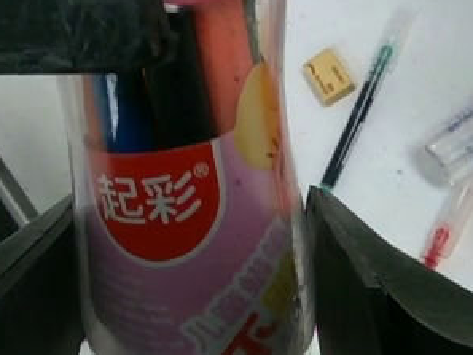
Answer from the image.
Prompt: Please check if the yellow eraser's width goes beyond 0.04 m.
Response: No.

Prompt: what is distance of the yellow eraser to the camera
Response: 0.419 m.

